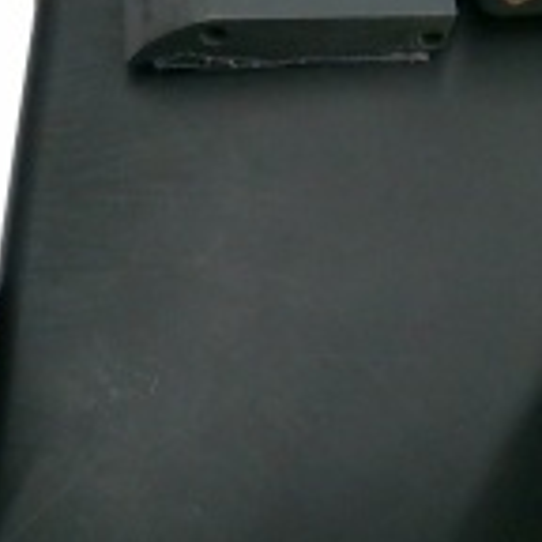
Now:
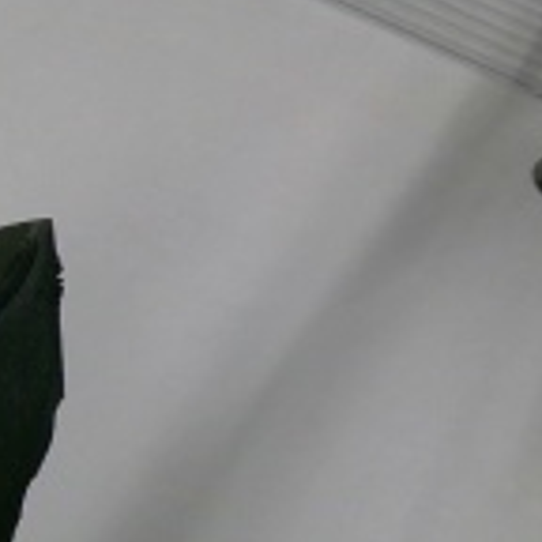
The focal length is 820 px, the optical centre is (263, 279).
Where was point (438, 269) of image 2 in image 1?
hidden
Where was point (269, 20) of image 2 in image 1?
out of view
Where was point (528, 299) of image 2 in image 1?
hidden
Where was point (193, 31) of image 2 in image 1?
out of view
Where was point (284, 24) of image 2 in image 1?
out of view
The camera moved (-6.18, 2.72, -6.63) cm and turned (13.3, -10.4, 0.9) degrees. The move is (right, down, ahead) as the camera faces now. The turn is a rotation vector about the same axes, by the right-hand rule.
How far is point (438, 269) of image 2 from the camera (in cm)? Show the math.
In image 1: hidden, so can't triangulate
Depth by eye ≈ 29.3 cm
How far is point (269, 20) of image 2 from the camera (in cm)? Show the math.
In image 1: out of view, so can't triangulate
Depth by eye ≈ 35.1 cm
